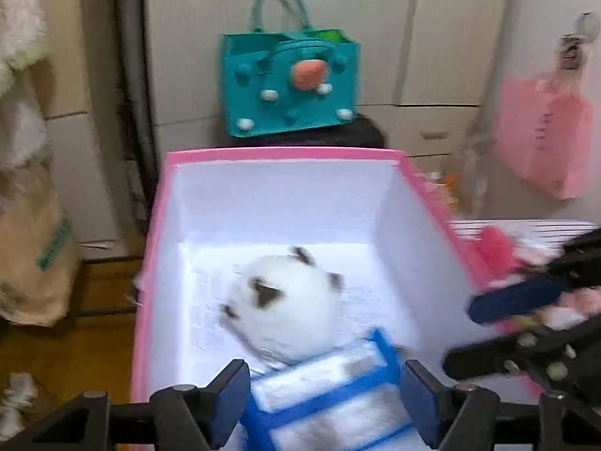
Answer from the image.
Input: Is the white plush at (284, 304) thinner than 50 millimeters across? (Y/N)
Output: N
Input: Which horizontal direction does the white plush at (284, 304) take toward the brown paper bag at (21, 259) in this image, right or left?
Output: left
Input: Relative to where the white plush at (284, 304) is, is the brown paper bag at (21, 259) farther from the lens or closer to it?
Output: farther
